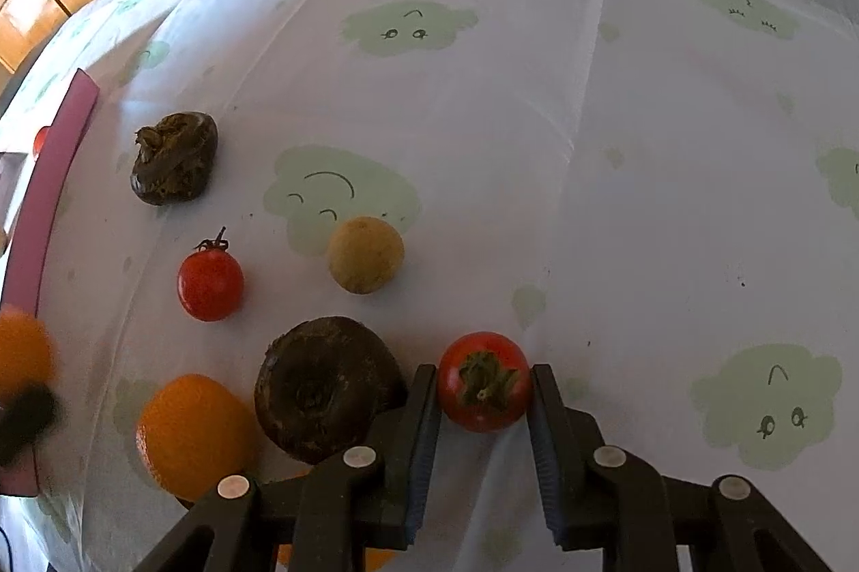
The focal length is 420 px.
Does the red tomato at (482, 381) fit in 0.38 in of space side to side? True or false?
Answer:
false
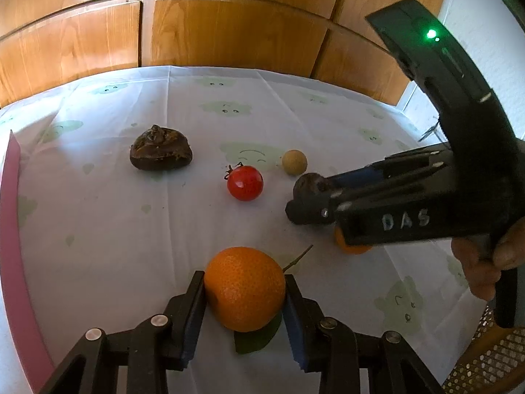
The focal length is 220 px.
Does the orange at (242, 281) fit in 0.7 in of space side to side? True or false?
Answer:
false
